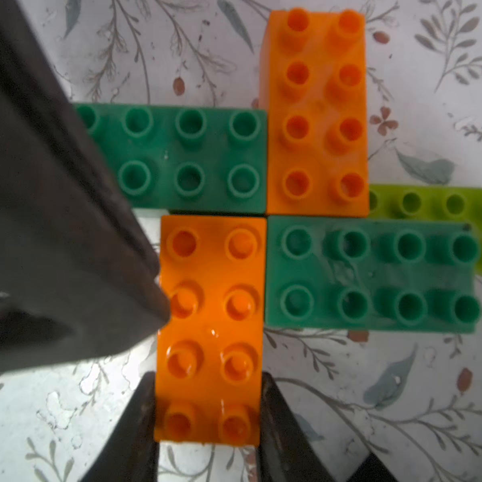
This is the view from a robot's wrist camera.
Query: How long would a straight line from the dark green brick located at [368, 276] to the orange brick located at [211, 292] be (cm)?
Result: 5.0
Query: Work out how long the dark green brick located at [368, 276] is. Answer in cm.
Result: 6.6
